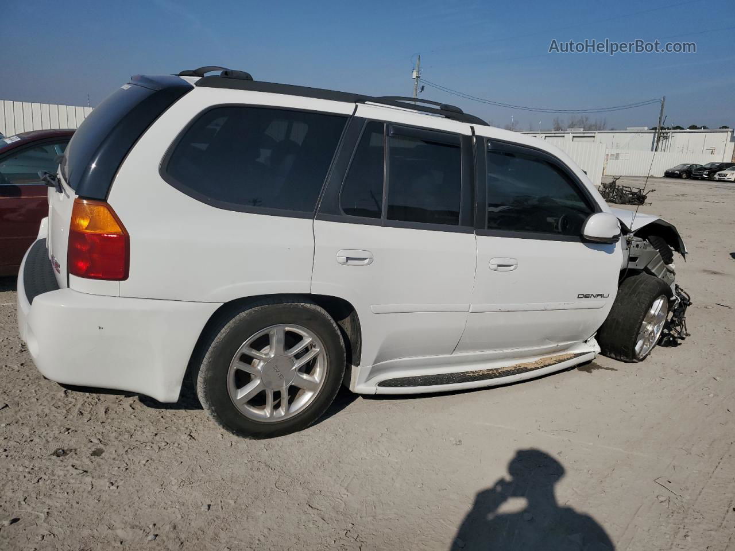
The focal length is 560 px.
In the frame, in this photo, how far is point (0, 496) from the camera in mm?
2502

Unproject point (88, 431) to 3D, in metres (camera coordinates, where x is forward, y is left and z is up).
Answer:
(3.09, 1.53, -0.86)

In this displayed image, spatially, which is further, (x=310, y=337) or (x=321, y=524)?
(x=310, y=337)

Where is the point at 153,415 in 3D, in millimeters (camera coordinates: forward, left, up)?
(3307, 1260, -825)

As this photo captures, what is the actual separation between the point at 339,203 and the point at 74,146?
4.84 feet

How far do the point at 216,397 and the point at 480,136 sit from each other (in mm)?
2269

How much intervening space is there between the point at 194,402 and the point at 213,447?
572 mm

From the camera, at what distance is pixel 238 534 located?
2430 millimetres

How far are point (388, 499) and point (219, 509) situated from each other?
2.65 feet

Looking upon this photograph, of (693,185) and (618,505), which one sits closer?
(618,505)

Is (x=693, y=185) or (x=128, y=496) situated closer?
(x=128, y=496)

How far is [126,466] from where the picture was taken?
2816mm

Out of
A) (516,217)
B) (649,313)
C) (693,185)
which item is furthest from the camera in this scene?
(693,185)

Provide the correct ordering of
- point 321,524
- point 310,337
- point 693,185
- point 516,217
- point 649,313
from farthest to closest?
point 693,185 > point 649,313 > point 516,217 > point 310,337 > point 321,524

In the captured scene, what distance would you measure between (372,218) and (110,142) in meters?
1.37

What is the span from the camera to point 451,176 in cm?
348

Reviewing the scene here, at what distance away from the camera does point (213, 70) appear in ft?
10.7

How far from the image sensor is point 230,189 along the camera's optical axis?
2.81 m

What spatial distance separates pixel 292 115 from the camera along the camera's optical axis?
3.02 metres

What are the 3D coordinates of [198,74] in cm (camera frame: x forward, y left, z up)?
(322, 97, 115)

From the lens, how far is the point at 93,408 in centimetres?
333

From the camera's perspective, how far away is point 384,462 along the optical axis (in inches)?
121

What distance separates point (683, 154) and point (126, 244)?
189 feet
